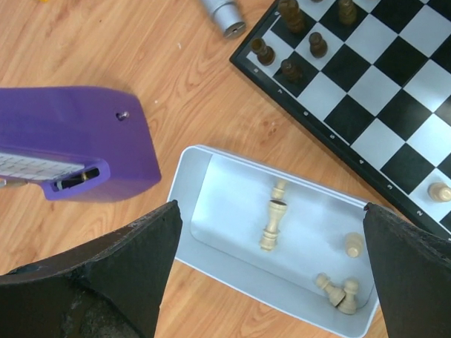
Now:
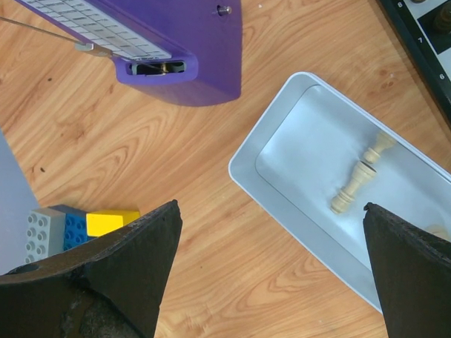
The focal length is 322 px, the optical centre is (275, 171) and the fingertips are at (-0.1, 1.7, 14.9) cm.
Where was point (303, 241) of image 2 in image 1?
[247, 291]
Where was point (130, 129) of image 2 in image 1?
[77, 236]
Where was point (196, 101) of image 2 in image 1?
[126, 193]
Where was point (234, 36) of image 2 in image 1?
[141, 131]
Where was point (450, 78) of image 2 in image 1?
[312, 112]
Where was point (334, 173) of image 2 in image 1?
[255, 217]
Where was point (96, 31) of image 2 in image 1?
[8, 168]
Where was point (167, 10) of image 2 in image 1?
[67, 133]
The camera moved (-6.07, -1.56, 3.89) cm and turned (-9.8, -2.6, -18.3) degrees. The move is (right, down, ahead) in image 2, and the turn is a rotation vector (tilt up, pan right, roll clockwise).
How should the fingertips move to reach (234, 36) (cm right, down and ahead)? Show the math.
Same point in image 1: (141, 131)
Lens distortion: small
With the camera's turn undone = (141, 131) rotated by (9.8, 2.6, 18.3) degrees = (180, 36)
Parallax in x = 180 - 234 = -54 px
Pixels from centre = 180 - 275 = -95 px
Depth = (focal length * move right - pixels from centre * move ahead) / parallax = (322 * (-6.07) - (-95) * 3.89) / (-54) = (-1954.54 - (-369.55)) / (-54) = -1584.99 / (-54) = 29.4 cm
Right of the camera = (x - centre x) * depth / focal length = (234 - 275) * 29.4 / 322 = -3.7 cm
Down from the camera = (y - centre y) * depth / focal length = (36 - 171) * 29.4 / 322 = -12.3 cm
From the fingertips = (right, down, depth) - fingertips = (-3.7, -12.3, 29.4) - (-0.1, 1.7, 14.9) = (-3.6, -14.0, 14.5) cm
Between the fingers? no
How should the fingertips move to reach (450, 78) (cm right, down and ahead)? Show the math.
Same point in image 1: (312, 112)
Lens distortion: small
With the camera's turn undone = (312, 112) rotated by (9.8, 2.6, 18.3) degrees = (355, 71)
Parallax in x = 355 - 450 = -95 px
Pixels from centre = 355 - 275 = 80 px
Depth = (focal length * move right - pixels from centre * move ahead) / parallax = (322 * (-6.07) - 80 * 3.89) / (-95) = (-1954.54 - 311.2) / (-95) = -2265.74 / (-95) = 23.8 cm
Right of the camera ≈ 13.1 cm
Down from the camera ≈ -7.0 cm
From the fingertips = (right, down, depth) - fingertips = (13.1, -7.0, 23.8) - (-0.1, 1.7, 14.9) = (13.2, -8.7, 8.9) cm
Between the fingers? no
